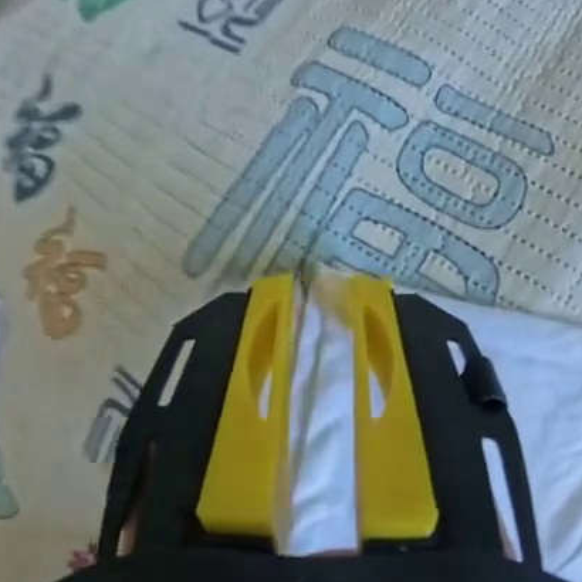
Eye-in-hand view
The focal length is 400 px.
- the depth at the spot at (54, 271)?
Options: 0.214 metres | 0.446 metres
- 0.214 metres
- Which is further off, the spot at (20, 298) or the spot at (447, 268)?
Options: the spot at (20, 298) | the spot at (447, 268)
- the spot at (20, 298)
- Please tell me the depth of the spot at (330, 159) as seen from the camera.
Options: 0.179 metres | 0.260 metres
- 0.179 metres
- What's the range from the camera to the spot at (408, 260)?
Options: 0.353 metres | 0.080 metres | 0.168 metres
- 0.168 metres
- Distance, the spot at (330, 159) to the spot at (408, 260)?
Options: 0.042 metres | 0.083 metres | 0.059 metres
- 0.059 metres
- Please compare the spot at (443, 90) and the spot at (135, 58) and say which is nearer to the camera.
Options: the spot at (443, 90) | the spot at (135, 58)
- the spot at (443, 90)
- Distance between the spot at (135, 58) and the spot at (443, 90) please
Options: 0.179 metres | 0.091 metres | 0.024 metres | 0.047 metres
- 0.179 metres
